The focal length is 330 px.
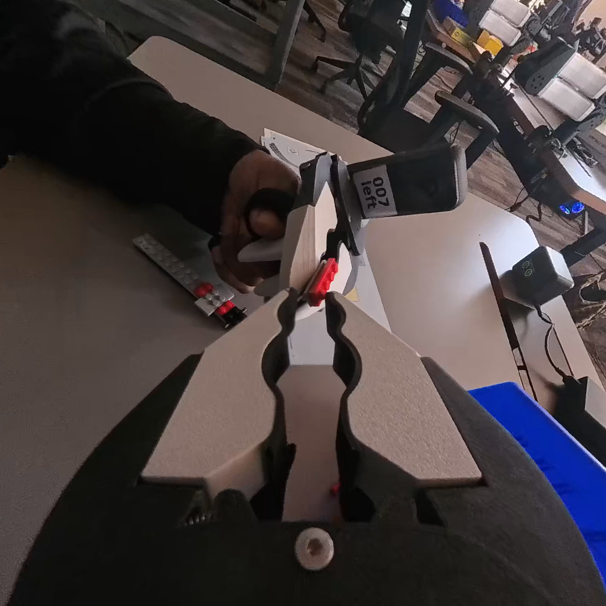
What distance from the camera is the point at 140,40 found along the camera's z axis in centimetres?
179.0

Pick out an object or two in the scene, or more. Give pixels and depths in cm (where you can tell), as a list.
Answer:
- power adapter [541,280]: 48.5 cm
- red brick [324,282]

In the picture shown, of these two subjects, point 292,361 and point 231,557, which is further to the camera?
point 292,361

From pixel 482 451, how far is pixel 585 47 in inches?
178.26

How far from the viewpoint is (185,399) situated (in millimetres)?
80

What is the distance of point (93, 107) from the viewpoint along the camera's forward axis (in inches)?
11.40

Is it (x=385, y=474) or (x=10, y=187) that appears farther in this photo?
(x=10, y=187)

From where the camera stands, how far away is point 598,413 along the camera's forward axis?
1.237ft

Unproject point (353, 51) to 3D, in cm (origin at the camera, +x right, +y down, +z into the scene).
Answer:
(53.1, -255.3, 353.7)

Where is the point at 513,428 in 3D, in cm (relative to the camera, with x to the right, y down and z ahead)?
(16.5, 10.0, 24.3)

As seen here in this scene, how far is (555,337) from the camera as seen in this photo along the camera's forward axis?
485 millimetres

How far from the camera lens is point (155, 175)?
30.4 centimetres

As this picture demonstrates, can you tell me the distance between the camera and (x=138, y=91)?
11.66 inches

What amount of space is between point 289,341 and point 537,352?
0.375m

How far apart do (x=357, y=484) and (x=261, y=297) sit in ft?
0.847

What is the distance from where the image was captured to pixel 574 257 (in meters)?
1.282

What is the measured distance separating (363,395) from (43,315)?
255 millimetres

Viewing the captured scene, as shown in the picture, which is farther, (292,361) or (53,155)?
(53,155)
